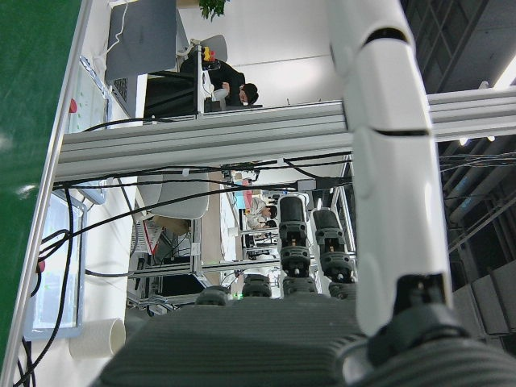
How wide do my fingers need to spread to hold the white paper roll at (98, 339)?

7.9 cm

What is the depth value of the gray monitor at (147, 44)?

114.3 cm

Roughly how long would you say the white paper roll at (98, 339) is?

12.5 cm

